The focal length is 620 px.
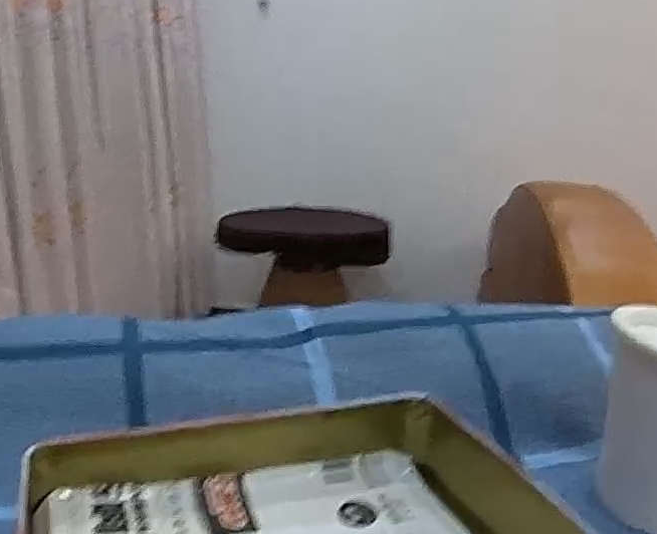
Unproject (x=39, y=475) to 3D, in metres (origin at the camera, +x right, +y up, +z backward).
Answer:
(-0.122, -0.088, -0.231)

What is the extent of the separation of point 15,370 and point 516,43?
93.93 inches

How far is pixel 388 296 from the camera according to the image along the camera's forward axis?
8.634 ft

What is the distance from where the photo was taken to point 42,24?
5.015ft

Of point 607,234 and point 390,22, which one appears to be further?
point 390,22

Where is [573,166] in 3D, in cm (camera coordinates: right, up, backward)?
(100.9, 43.7, -234.2)

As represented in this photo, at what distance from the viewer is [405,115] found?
2445 mm

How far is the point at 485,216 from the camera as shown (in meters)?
2.475

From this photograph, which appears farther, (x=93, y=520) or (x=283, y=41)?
(x=283, y=41)

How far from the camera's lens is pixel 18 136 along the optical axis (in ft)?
4.832

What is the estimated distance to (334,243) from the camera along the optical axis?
204.5cm

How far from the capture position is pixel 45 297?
1.595 m

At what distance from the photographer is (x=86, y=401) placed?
0.308m

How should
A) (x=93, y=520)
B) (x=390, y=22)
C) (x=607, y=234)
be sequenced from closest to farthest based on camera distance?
(x=93, y=520) → (x=607, y=234) → (x=390, y=22)

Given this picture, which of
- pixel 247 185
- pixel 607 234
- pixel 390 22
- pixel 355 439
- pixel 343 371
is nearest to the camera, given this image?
pixel 355 439

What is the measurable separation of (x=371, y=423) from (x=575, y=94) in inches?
92.07

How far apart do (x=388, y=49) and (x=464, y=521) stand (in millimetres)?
2345

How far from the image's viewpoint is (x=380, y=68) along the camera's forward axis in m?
2.415

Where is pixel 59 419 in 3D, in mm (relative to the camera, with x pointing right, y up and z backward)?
(-143, -80, -299)

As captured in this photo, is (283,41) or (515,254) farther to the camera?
(283,41)

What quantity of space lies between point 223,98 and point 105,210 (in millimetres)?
870

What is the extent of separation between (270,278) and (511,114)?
3.876 feet

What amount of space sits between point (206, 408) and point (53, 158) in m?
1.529
